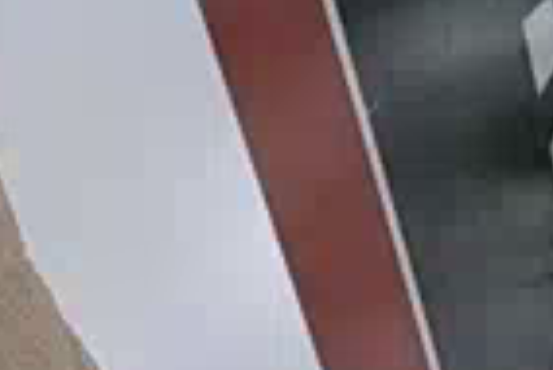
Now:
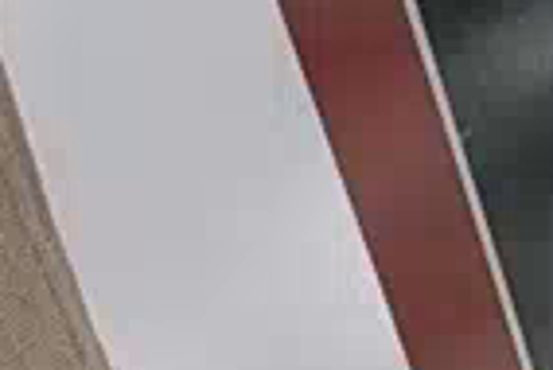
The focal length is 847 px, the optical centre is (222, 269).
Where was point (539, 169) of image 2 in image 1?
[442, 147]
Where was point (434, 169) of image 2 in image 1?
[341, 141]
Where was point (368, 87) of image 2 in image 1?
[279, 58]
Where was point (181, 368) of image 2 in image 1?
[73, 225]
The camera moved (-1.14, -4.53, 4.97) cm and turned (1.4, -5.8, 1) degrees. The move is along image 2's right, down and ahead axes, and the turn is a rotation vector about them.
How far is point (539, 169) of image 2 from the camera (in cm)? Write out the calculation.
Same point in image 1: (442, 147)
Lens distortion: small
Corrected for the turn = (442, 147) rotated by (-1.4, 5.8, -1) degrees = (533, 160)
Disparity in y = 160 - 169 = -9 px, too small to triangulate
Estimated depth ≈ 362.4 cm
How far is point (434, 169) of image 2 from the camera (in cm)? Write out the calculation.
Same point in image 1: (341, 141)
Lens distortion: small
Corrected for the turn = (341, 141) rotated by (-1.4, 5.8, -1) degrees = (427, 157)
Disparity in y = 157 - 169 = -12 px
Pixels from centre = 157 - 269 = -112 px
Depth = (focal length · move down - pixels from centre · move ahead) / disparity = (847 · (-4.53) - (-112) · 4.97) / (-12) = (-3836.91 - (-556.64)) / (-12) = -3280.27 / (-12) = 273.4 cm
